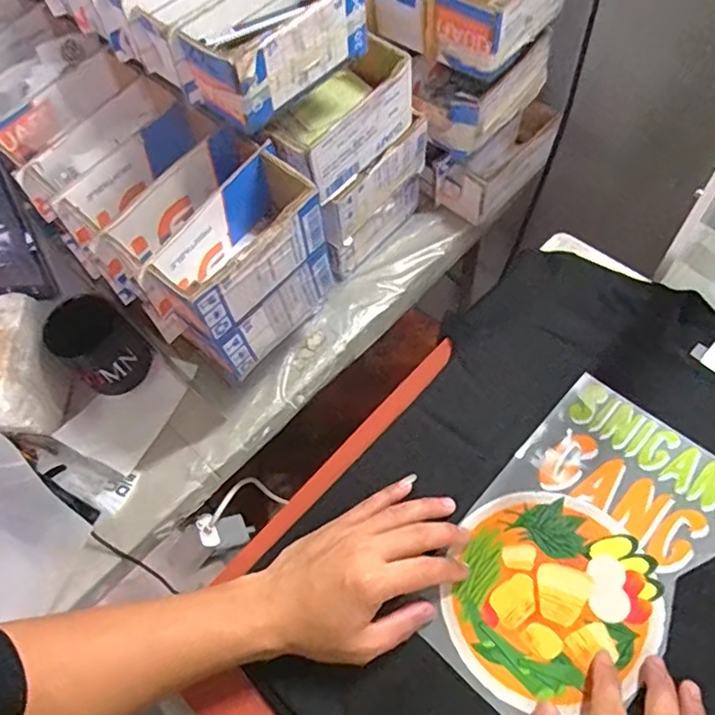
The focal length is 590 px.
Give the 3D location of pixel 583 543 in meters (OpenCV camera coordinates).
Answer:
(0.173, 0.143, 0.447)

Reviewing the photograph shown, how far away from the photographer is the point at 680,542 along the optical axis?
443 millimetres

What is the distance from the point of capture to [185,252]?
51.5cm

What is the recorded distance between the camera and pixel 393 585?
0.403 m

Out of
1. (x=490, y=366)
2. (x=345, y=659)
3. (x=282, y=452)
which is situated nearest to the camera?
(x=345, y=659)

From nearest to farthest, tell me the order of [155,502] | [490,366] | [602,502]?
[602,502] < [490,366] < [155,502]

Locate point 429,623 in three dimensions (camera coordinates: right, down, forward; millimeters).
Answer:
(53, 196, 429)

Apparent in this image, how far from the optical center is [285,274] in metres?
0.548

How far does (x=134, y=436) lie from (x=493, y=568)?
42.4cm

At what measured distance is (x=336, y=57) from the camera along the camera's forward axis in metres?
0.532

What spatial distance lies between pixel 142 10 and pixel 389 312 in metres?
0.399

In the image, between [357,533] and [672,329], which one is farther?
[672,329]

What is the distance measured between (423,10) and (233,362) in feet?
1.385

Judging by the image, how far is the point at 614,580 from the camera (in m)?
0.434

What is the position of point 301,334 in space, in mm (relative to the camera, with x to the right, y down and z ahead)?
(-68, -28, 711)

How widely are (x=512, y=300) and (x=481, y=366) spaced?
3.06 inches

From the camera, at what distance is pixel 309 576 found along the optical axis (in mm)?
408

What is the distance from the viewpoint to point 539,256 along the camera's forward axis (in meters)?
0.579

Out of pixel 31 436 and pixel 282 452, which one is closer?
pixel 31 436

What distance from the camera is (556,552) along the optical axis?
0.447m

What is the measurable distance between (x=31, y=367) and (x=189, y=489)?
212 mm

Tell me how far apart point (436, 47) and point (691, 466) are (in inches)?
19.94

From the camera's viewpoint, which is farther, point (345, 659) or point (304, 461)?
point (304, 461)
